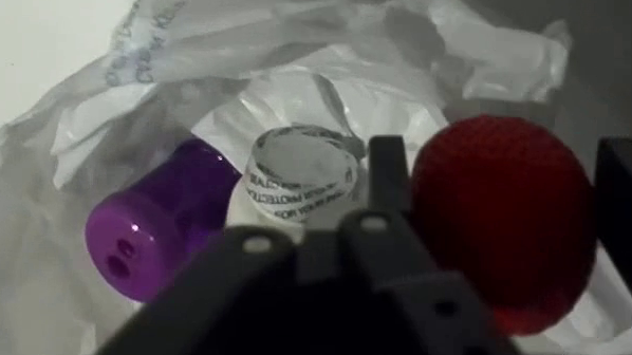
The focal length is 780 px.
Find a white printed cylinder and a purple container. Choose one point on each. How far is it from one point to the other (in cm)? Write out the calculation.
White printed cylinder: pixel (303, 176), depth: about 26.7 cm
Purple container: pixel (165, 217), depth: about 29.1 cm
Gap across the image: about 5.7 cm
Depth gap = 29.1 - 26.7 = 2.4 cm
Straight-line distance = sqrt(gap across the image^2 + depth gap^2) = sqrt(5.7^2 + 2.4^2) = 6.2 cm
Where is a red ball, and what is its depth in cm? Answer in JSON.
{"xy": [509, 245], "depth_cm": 15.0}
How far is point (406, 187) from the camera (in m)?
0.141
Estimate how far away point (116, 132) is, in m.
0.276
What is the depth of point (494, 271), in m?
0.150
